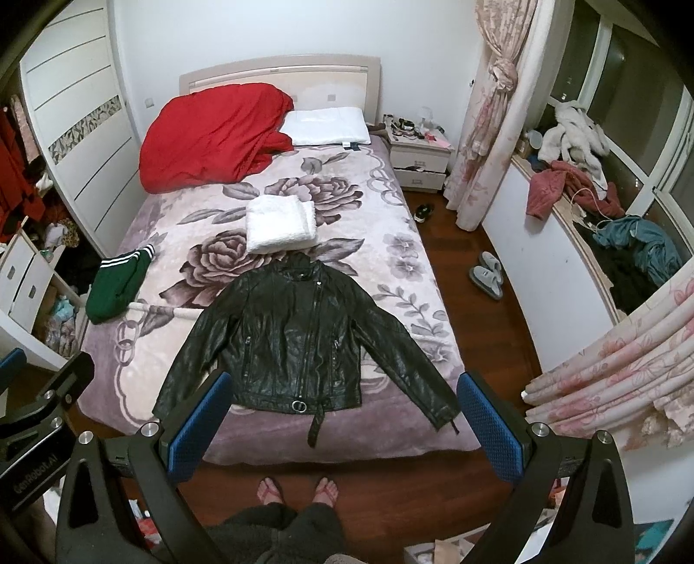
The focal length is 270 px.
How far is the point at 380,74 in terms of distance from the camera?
1384mm

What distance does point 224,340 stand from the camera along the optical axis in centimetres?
70.7

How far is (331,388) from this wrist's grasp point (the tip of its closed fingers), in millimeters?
587

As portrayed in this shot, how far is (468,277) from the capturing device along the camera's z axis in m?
1.486

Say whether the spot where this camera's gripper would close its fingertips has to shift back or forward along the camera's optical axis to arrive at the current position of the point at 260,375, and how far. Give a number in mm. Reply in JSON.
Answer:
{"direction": "forward", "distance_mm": 543}

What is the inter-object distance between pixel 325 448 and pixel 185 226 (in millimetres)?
1026

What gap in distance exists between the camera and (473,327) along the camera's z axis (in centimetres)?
130.2

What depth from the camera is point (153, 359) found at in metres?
0.677

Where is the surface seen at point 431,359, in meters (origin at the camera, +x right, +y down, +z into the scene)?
(0.253, 0.203, 0.750)

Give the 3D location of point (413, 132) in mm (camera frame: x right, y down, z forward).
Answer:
(478, -1122, 1630)

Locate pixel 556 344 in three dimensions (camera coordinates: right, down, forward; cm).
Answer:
(106.3, 26.9, 103.8)

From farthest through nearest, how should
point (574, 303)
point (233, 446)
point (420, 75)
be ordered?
point (420, 75)
point (574, 303)
point (233, 446)

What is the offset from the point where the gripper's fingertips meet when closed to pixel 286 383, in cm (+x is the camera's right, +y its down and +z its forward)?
(-15.7, 20.5, 53.8)

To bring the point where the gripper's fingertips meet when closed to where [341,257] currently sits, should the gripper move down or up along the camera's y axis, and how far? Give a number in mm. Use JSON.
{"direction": "up", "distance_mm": 153}

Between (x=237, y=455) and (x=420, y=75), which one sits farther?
(x=420, y=75)

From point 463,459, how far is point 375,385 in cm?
67.4

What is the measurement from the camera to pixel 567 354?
3.097 feet

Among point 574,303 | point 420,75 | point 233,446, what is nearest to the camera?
point 233,446

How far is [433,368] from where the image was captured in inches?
28.29

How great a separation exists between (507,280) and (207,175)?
183.0cm

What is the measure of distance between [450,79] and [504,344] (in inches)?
72.33

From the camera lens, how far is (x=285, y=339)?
0.733m

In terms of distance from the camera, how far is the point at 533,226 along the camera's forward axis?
3.866 feet

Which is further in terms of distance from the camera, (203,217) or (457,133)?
(457,133)

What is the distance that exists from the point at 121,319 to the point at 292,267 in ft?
2.291

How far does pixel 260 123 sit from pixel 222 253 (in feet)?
2.789
